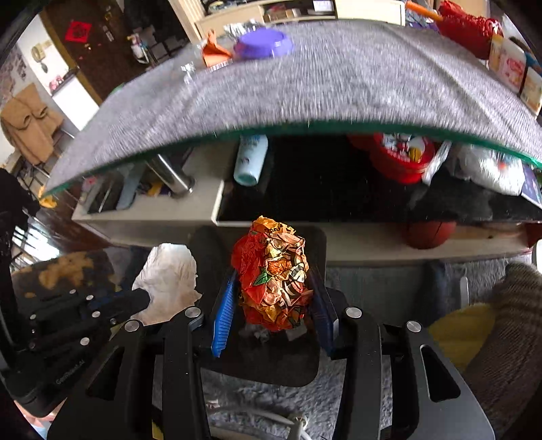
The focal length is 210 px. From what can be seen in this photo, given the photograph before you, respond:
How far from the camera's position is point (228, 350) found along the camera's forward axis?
208 mm

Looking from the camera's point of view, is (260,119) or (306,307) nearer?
(306,307)

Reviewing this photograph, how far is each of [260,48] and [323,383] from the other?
0.576m

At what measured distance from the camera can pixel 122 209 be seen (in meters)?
0.362

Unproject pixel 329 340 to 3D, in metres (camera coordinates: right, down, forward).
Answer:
(0.022, 0.045, 0.068)

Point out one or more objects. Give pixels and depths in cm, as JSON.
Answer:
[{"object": "basketball", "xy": [429, 234], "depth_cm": 27.7}, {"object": "black bin", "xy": [264, 362], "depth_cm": 19.4}, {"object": "purple lid", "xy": [264, 44], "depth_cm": 17.3}, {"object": "red tub", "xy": [400, 156], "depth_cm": 23.6}, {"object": "crumpled orange-red wrapper", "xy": [273, 271], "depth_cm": 10.2}]

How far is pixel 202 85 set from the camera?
187mm

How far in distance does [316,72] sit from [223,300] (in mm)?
186

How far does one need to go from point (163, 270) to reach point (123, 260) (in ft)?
2.006

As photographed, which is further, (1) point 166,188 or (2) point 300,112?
(1) point 166,188

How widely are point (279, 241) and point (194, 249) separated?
0.204m

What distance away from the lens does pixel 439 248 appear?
32.7 cm

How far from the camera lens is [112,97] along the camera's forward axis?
423mm

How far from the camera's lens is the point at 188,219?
0.318m

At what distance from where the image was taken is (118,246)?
0.616 m

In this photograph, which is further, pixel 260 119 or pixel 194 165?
pixel 194 165

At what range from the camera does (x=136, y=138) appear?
0.168 meters

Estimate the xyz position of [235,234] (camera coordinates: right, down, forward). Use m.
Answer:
(-0.047, 0.016, 0.276)
